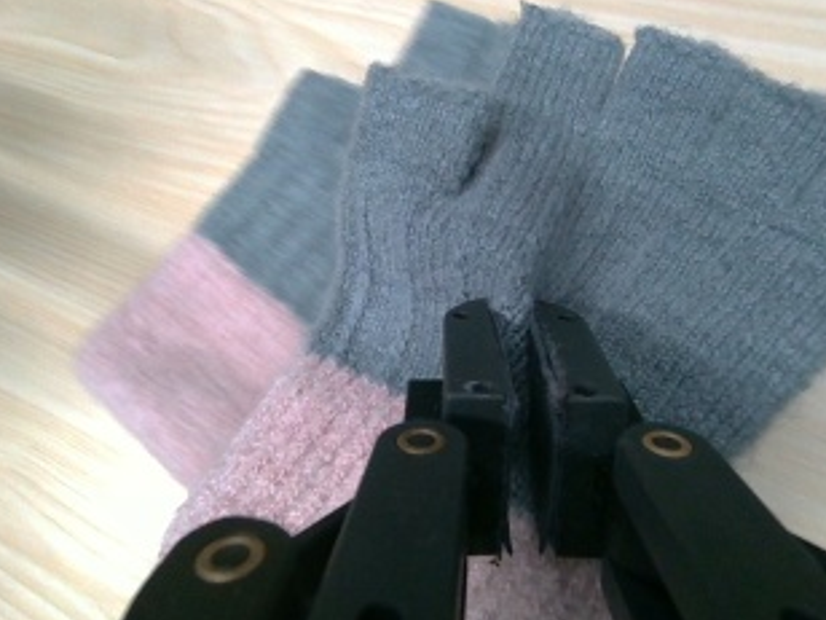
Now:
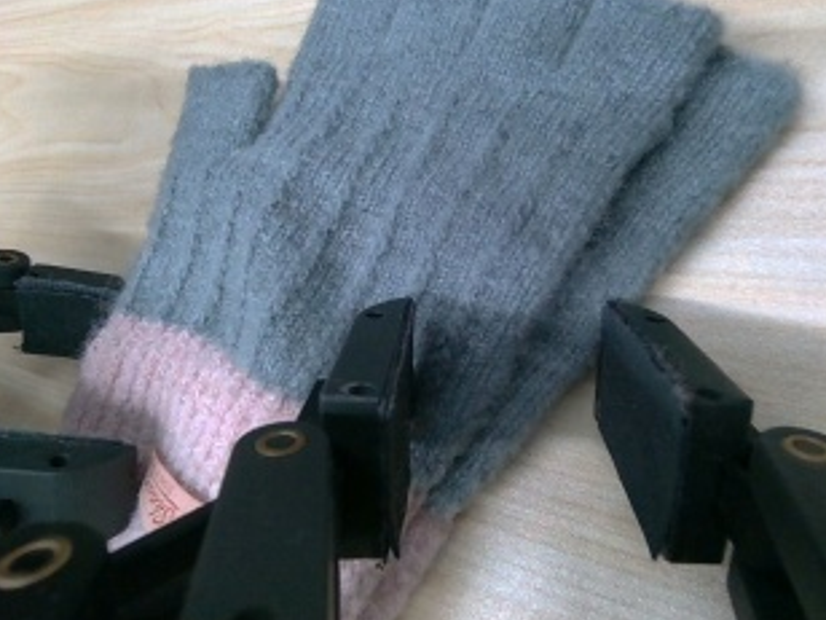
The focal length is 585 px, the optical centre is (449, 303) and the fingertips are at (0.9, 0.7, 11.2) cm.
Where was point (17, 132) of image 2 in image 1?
[1, 13]
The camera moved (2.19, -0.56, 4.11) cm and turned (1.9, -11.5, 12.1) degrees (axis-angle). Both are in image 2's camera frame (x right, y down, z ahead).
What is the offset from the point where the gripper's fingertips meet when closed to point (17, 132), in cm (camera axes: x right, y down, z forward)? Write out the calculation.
In image 1: (1, 13)
Lens distortion: small
Corrected for the turn = (1, 13) rotated by (-1.9, 11.5, -12.1) degrees = (128, 146)
Shift in x = 128 - 17 = 111 px
Pixels from centre = 128 - 449 = -321 px
Depth = (focal length × move right - pixels from centre × move ahead) / shift = (585 × 2.19 - (-321) × 4.11) / 111 = (1281.15 - (-1319.31)) / 111 = 2600.46 / 111 = 23.4 cm
Right of the camera ≈ -17.5 cm
Down from the camera ≈ -6.9 cm
From the fingertips = (right, down, depth) - fingertips = (-17.5, -6.9, 23.4) - (0.9, 0.7, 11.2) = (-18.4, -7.6, 12.2) cm
If I closed now, would that point be between the fingertips? no
